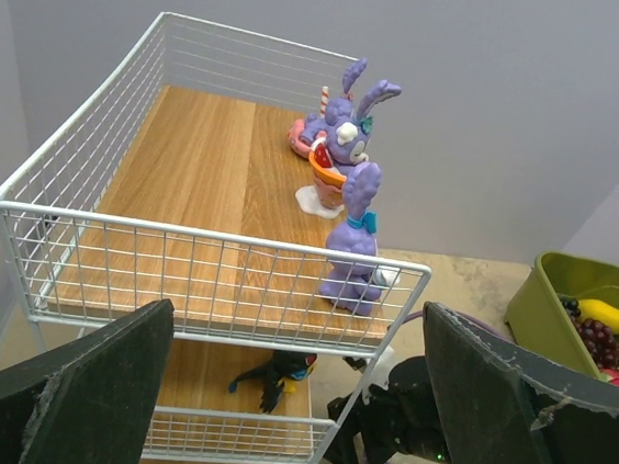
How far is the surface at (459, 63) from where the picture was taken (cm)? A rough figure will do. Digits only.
72
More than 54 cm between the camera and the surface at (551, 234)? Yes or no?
Yes
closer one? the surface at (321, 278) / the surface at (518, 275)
surface at (321, 278)
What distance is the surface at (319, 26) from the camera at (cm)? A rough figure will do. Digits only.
66
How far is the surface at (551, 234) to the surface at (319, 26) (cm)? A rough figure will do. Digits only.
78
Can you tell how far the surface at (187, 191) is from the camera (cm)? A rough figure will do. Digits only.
31
